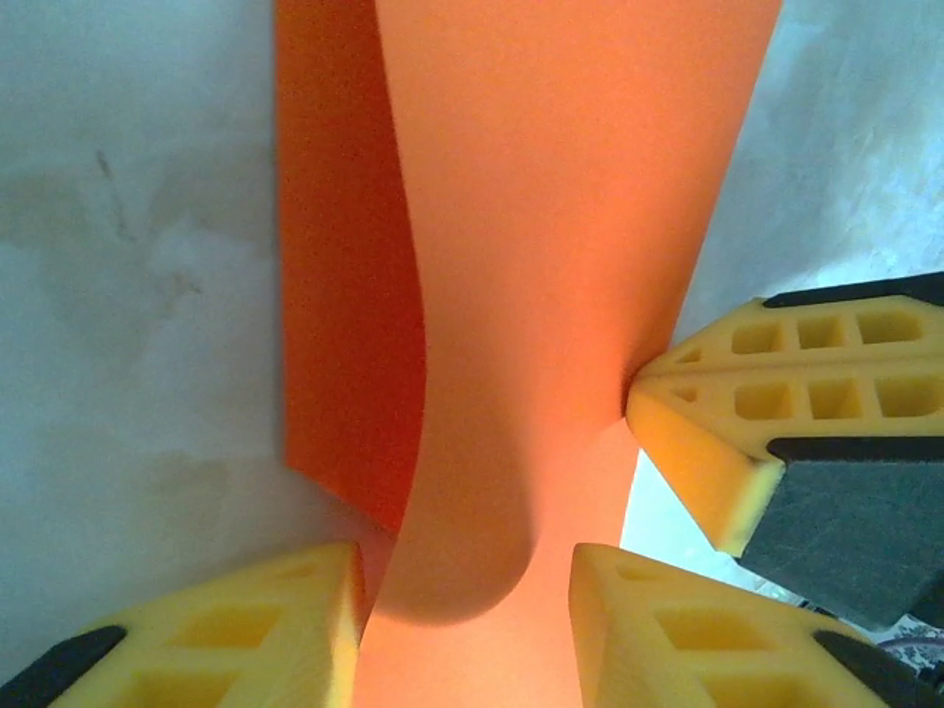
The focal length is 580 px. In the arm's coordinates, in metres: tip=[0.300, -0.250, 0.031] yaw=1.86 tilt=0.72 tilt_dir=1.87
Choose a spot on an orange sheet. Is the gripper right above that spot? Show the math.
Orange sheet: pixel (568, 126)
Spot straight below the gripper: (414, 525)
Error right in the image ~ 0.032 m
Error up in the image ~ 0.066 m
Image right, in the arm's axes = (cos(yaw), sin(yaw)) = (cos(1.86), sin(1.86)) = (-0.285, 0.958)
Image up, in the arm's axes = (-sin(yaw), cos(yaw)) = (-0.958, -0.285)
Move = error right * image right + error up * image up = 0.032 * (-0.285, 0.958) + 0.066 * (-0.958, -0.285) = (-0.072, 0.012) m
New position = tip + move = (0.300, -0.250) + (-0.072, 0.012) = (0.228, -0.238) m
Length of the move = sqrt((-0.072)**2 + 0.012**2) = 0.073 m
Lined up (within 0.02 m)? 0.073 >= 0.02, so no
